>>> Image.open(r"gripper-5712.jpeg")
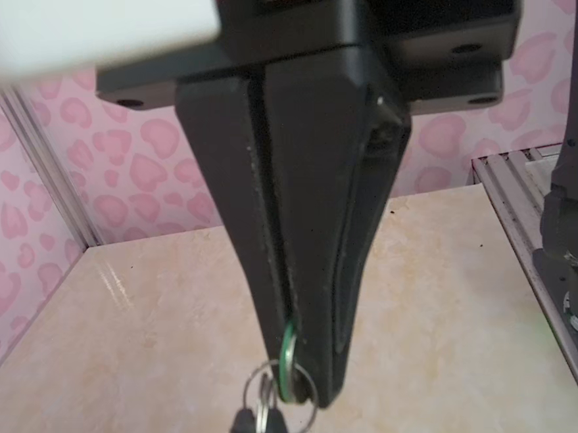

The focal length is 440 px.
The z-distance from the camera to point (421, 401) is 44 cm.
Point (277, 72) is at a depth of 9 cm.
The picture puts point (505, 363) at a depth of 45 cm.
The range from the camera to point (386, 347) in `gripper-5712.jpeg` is 49 cm.
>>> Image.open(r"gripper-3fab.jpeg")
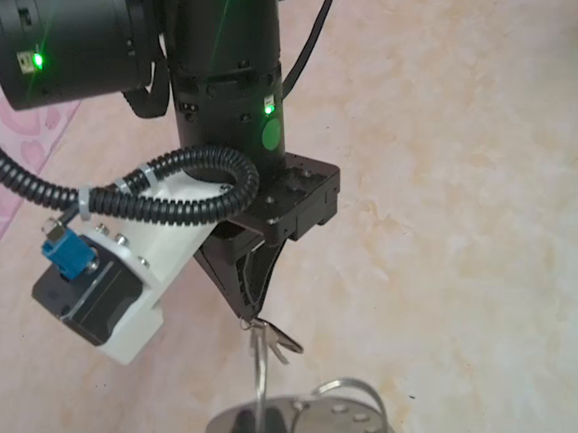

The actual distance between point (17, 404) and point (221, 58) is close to 41 cm.
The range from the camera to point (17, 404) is 43 cm.
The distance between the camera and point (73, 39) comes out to 16 cm.
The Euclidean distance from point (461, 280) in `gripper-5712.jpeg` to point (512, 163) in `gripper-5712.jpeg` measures 25 cm.
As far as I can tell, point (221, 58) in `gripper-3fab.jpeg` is 19 cm from the camera.
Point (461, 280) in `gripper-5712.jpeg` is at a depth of 54 cm.
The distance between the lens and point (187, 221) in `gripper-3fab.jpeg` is 17 cm.
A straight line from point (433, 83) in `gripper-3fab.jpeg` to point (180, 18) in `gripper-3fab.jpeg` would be 36 cm long.
